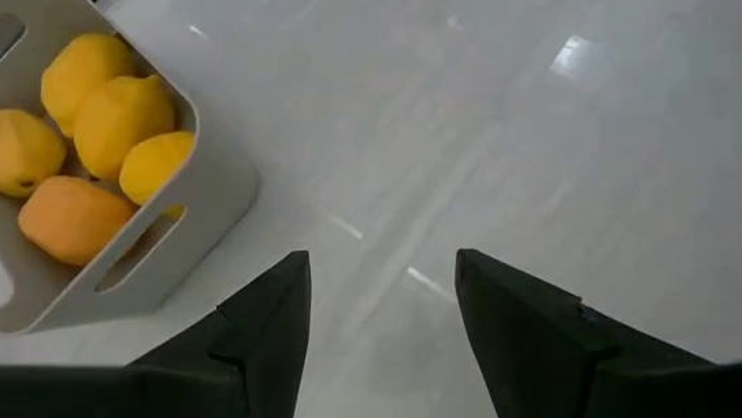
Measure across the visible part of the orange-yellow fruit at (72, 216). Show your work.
True size: about 4.4 cm
Opposite edges: (48, 251), (95, 186)
Size in pixels = sqrt((95 - 48)^2 + (251 - 186)^2) = 80 px
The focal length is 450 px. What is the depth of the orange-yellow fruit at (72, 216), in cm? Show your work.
Depth = focal length * true size / size in pixels = 450 * 4.4 / 80 = 24.8 cm
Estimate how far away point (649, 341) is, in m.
0.06
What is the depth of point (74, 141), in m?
0.28
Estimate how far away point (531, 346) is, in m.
0.07
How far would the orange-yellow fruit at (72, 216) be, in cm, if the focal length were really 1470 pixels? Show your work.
Depth = focal length * true size / size in pixels = 1470 * 4.4 / 80 = 80.9 cm
